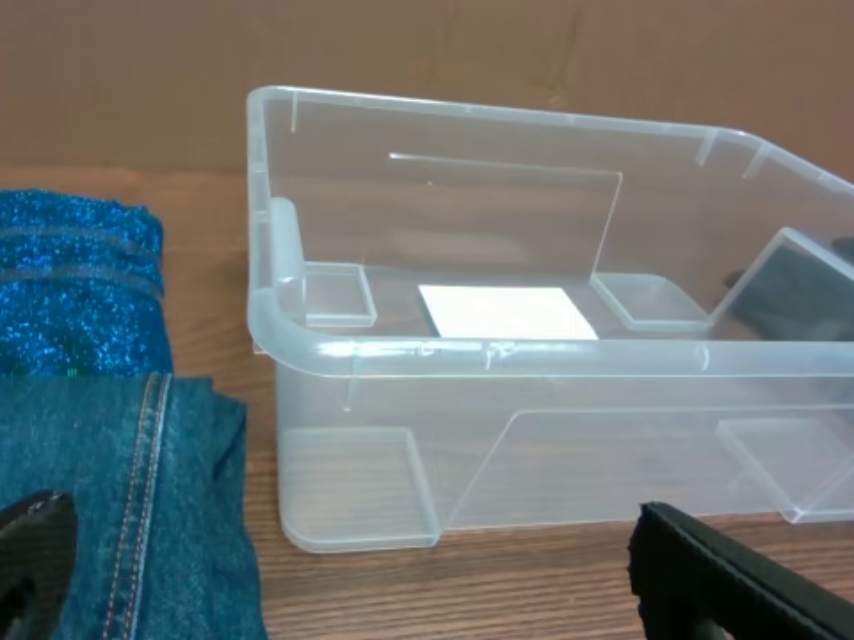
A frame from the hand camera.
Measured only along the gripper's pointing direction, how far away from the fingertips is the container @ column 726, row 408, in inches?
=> About 4.8 inches.
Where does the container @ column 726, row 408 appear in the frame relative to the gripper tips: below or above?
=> Above.
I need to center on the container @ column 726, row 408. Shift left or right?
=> Right.
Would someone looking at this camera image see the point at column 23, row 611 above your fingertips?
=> No.
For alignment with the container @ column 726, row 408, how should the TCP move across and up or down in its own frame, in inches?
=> 6.0 inches to the right, 2.4 inches down.
